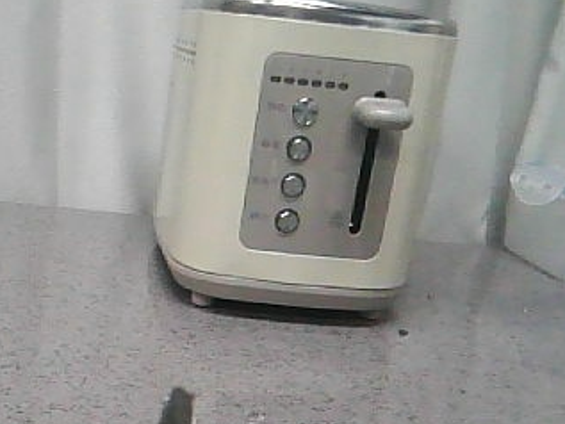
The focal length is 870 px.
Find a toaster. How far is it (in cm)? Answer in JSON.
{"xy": [305, 100], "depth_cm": 47.7}
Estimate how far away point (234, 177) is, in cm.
49.4
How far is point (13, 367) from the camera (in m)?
0.421
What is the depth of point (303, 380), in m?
0.443
